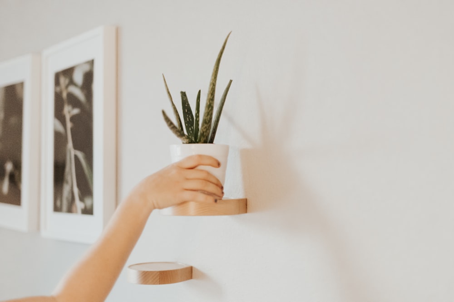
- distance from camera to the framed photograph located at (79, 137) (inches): 53.2
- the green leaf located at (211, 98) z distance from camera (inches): 38.5
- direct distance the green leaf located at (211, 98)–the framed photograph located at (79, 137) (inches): 18.5
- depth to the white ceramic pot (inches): 37.8
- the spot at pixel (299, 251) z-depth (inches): 37.7
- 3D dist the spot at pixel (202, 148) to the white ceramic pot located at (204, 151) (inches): 0.2
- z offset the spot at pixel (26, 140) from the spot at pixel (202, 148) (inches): 22.8
